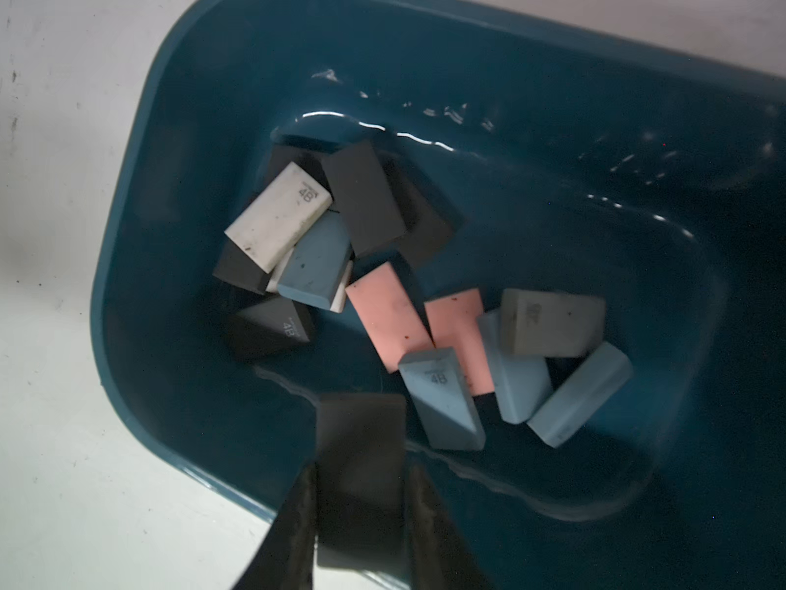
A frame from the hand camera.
[request] Which sideways nudge to the dark eraser at (361, 193) is the risky one with the blue eraser at (519, 371) nearby, left or right from the camera's view?
[reply] Right.
[request] From the viewpoint of someone looking back toward the camera, is the dark eraser at (361, 193) left of the blue eraser at (519, 371)?
[reply] No.
